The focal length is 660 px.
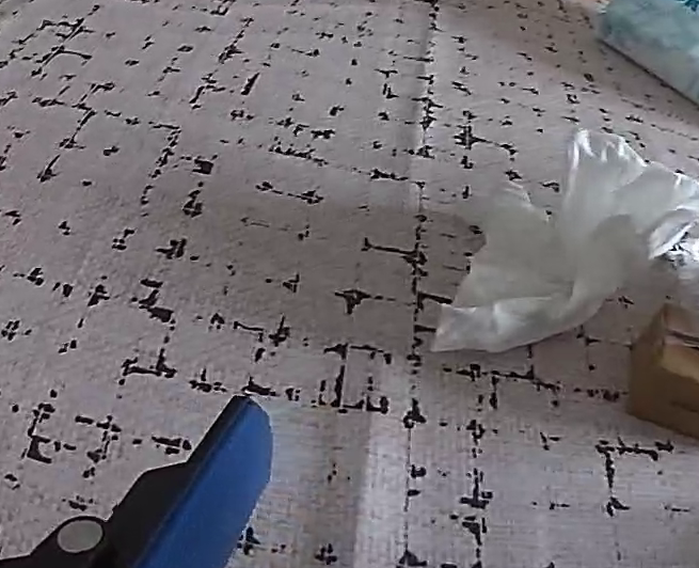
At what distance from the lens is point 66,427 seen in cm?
16.4

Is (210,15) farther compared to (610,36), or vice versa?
(610,36)

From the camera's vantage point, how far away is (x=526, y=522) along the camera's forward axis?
169 millimetres

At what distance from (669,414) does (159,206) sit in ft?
0.617

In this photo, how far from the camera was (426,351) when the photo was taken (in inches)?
8.10

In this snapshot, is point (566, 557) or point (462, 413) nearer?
point (566, 557)

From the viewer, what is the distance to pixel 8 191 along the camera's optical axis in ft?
0.709

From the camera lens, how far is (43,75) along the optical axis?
266 mm

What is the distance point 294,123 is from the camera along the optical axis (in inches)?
10.90

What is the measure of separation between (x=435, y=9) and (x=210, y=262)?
0.268 m

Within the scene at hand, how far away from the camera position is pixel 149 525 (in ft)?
0.273

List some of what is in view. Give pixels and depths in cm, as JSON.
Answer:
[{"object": "patterned tablecloth", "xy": [168, 207], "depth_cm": 22.7}, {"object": "crumpled white tissue", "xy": [575, 239], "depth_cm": 20.1}, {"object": "small cardboard box", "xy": [687, 387], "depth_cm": 18.4}]

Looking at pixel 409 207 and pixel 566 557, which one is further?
pixel 409 207

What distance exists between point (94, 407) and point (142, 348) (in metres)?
0.024

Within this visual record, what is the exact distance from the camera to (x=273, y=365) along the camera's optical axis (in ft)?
0.630

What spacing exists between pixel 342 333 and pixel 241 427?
0.095m

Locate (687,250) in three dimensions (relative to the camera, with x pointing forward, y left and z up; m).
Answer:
(0.197, -0.112, 0.010)

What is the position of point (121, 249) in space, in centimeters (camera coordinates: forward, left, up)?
(21.0, 7.7, 1.0)
